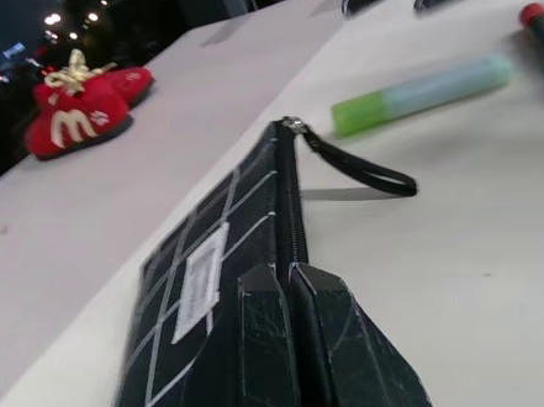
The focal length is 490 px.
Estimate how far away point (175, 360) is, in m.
0.16
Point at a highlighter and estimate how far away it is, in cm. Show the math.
Pixel: (421, 91)
Endpoints: (416, 78), (426, 110)
Size in the image = √((426 − 416)² + (110 − 78)²) = 34 px
Real size ≈ 2.2 cm
Depth = focal length × real size / size in the image = 490 × 2.2 / 34 = 31.7 cm
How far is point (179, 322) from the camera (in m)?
0.18
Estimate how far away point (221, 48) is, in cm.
67.9
